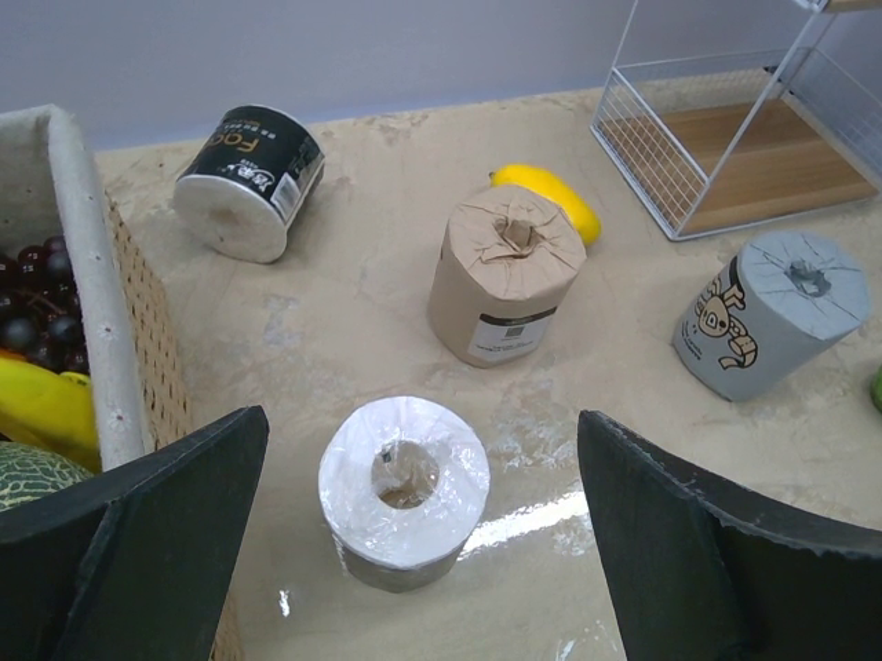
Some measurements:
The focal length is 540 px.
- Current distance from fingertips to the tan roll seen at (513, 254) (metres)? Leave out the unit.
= 0.26
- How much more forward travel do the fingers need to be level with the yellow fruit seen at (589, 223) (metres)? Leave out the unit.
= 0.35
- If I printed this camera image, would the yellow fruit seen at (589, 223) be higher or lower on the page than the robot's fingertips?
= higher
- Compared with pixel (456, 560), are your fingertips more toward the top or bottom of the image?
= top
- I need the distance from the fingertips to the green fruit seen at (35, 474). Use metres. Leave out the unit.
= 0.17
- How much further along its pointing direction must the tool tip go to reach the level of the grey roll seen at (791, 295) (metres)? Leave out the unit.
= 0.21
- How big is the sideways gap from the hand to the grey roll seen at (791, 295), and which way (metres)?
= right: 0.27
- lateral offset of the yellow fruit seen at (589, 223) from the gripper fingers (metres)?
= right: 0.15
